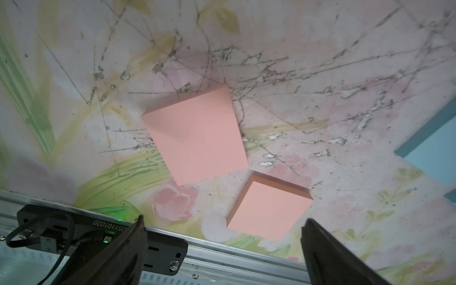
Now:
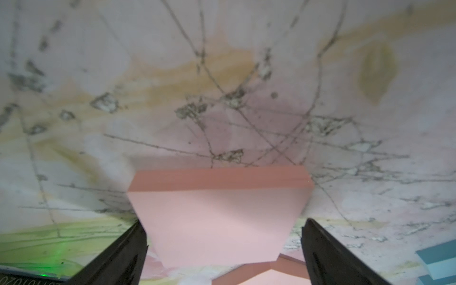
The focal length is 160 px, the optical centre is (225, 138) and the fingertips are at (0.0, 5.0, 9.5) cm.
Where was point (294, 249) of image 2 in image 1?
[271, 165]
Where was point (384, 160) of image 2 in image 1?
[273, 64]
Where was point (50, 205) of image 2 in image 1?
[112, 148]
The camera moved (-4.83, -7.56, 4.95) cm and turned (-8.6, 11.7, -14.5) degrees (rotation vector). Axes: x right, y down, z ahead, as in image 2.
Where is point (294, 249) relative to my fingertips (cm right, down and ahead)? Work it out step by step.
Same point in image 1: (271, 165)
Lens distortion: small
Without the rotation = (271, 165) rotated by (8.6, -11.7, 14.5) degrees = (232, 147)
Parallax in y = 147 - 249 = -102 px
Pixels from centre = 147 - 138 = 9 px
Depth = (focal length × move down - pixels from centre × move ahead) / parallax = (160 × (-7.56) - 9 × 4.95) / (-102) = (-1209.6 - 44.55) / (-102) = -1254.15 / (-102) = 12.3 cm
Right of the camera ≈ 5.4 cm
Down from the camera ≈ 8.0 cm
From the fingertips = (right, down, depth) - fingertips = (5.4, 8.0, 12.3) - (0.0, 5.0, 9.5) = (5.4, 3.0, 2.8) cm
Is that point where the fingertips would close? no
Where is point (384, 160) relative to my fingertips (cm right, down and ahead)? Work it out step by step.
Same point in image 1: (273, 64)
Lens distortion: small
Without the rotation = (273, 64) rotated by (8.6, -11.7, 14.5) degrees = (262, 49)
Parallax in x = 262 - 384 = -122 px
Pixels from centre = 262 - 225 = 37 px
Depth = (focal length × move right - pixels from centre × move ahead) / parallax = (160 × (-4.83) - 37 × 4.95) / (-122) = (-772.8 - 183.15) / (-122) = -955.95 / (-122) = 7.8 cm
Right of the camera = (x - centre x) × depth / focal length = (384 - 225) × 7.8 / 160 = 7.8 cm
Down from the camera = (y - centre y) × depth / focal length = (160 - 138) × 7.8 / 160 = 1.1 cm
From the fingertips = (right, down, depth) - fingertips = (7.8, 1.1, 7.8) - (0.0, 5.0, 9.5) = (7.8, -3.9, -1.7) cm
Is that point where the fingertips would close? no
